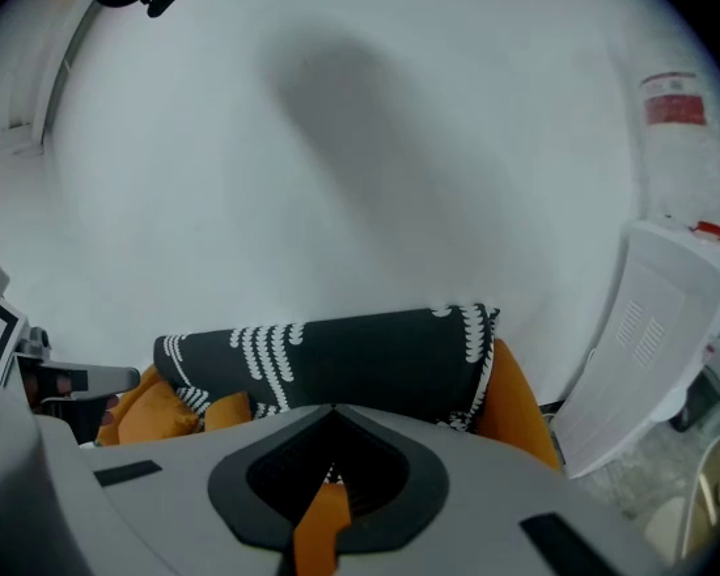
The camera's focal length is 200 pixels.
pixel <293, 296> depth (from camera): 490 mm
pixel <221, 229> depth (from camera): 437 mm
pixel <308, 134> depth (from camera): 329 mm
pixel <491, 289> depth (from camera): 406 mm
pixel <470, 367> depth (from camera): 386 mm
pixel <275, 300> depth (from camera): 500 mm
